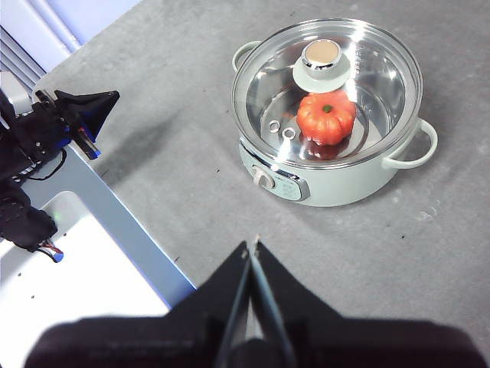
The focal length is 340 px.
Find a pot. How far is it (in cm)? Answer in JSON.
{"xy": [336, 188], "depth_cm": 43.4}
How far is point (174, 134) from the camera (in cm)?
63.2
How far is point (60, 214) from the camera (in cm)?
59.7
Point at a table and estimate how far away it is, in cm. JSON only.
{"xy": [191, 115], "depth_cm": 64.4}
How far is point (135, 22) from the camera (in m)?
0.789
